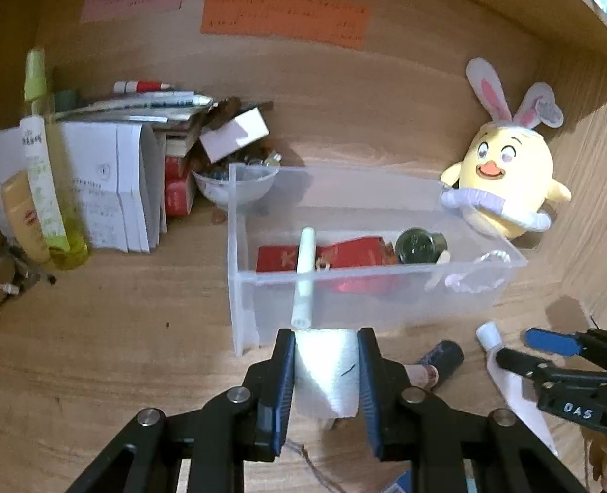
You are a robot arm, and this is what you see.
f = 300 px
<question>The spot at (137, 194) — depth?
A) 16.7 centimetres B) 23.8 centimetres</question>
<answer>B</answer>
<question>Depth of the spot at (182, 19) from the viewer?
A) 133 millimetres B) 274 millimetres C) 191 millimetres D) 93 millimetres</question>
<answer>B</answer>
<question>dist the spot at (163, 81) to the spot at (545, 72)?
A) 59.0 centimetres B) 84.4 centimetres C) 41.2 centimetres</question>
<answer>A</answer>
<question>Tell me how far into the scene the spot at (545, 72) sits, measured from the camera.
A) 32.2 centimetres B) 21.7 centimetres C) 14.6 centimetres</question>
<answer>A</answer>
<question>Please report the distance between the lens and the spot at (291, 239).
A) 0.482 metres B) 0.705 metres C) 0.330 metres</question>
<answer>C</answer>
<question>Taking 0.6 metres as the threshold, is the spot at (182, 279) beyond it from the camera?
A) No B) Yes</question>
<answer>A</answer>
